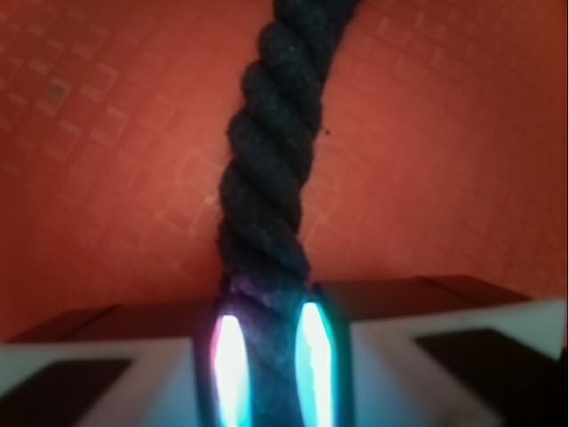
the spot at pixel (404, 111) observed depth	7cm
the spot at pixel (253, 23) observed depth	7cm
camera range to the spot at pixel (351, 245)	7cm
